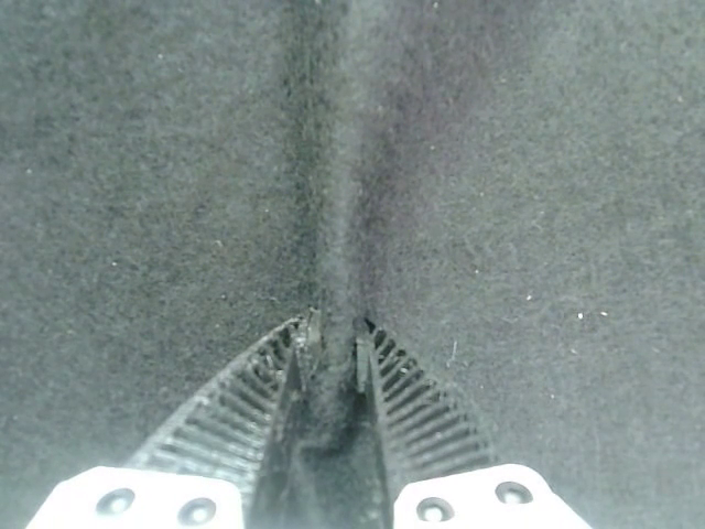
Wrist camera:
1. Does the camera see the spot at (541, 358) from a shorter distance than the spot at (177, 450)? Format: JSON
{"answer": false}
2. How far off is the spot at (252, 397) from the spot at (541, 358)? Use cm. Format: JSON
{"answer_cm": 9.2}
3. How far does the spot at (490, 280) lie from the point of view of this shot? Use cm. Format: JSON
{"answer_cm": 14.7}
4. which one is more distant the spot at (188, 498) or the spot at (523, 330)
Format: JSON
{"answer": "spot at (523, 330)"}
